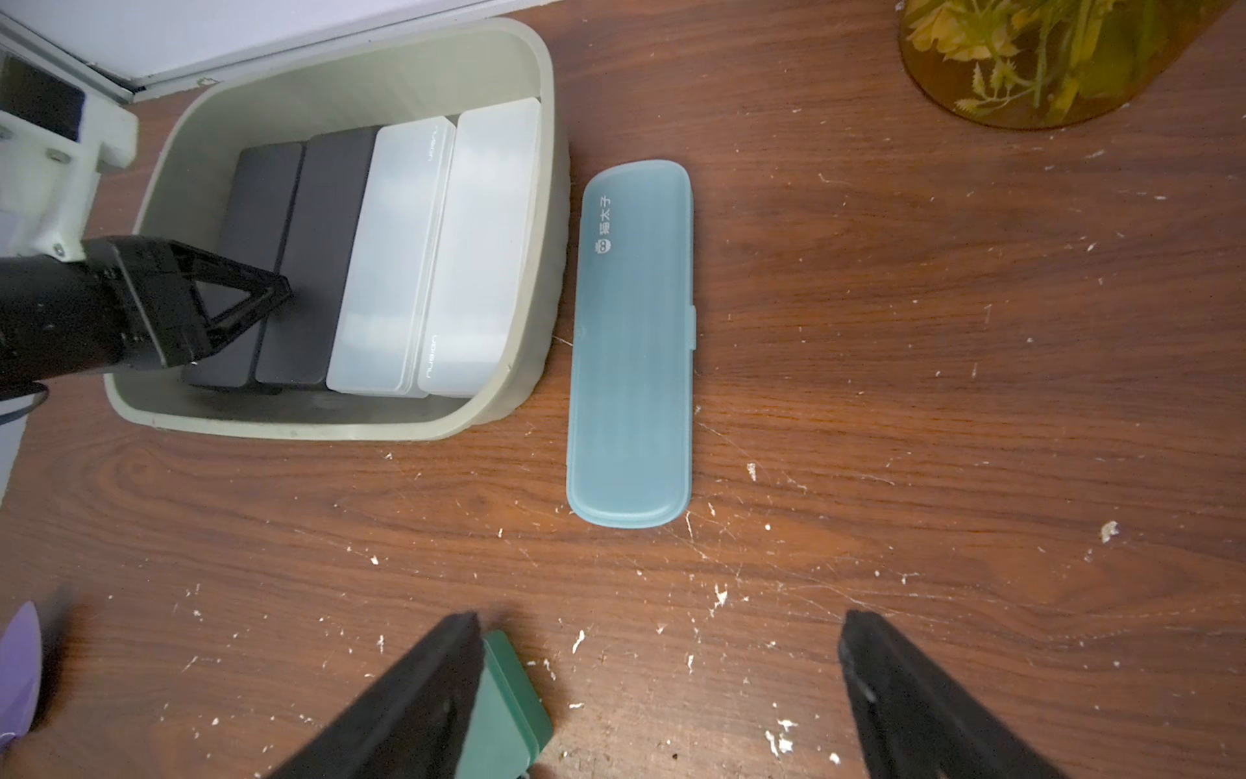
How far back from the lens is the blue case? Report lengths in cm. Roughly 25cm
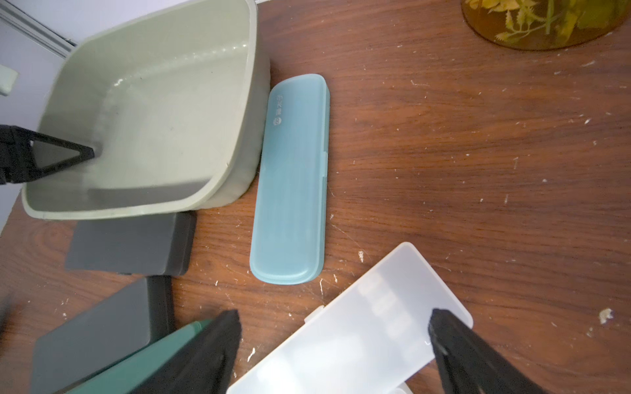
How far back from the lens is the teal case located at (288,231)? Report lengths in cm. Roughly 21cm
